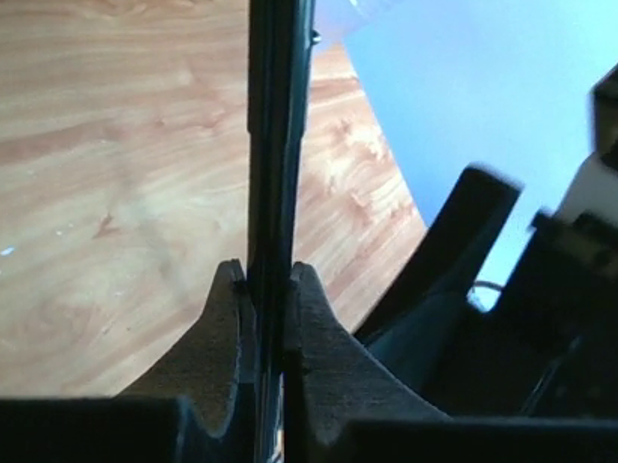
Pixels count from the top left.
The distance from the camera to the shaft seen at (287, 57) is 3.6 inches.
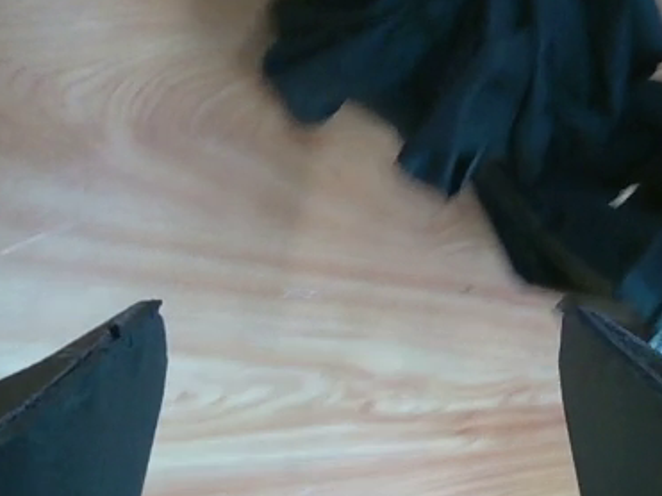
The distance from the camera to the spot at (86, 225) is 8.7 inches.
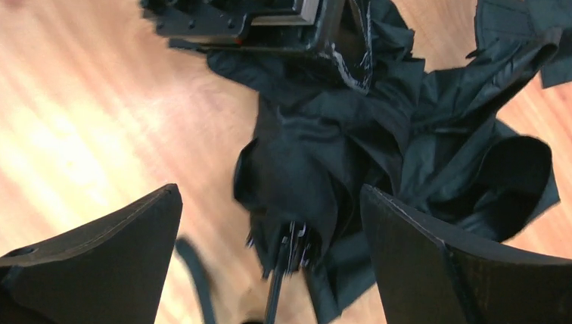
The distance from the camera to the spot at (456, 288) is 2.9 inches.
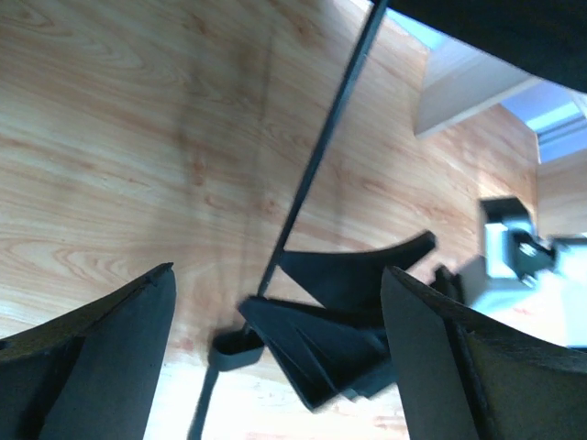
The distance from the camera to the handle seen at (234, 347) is 14.4 inches.
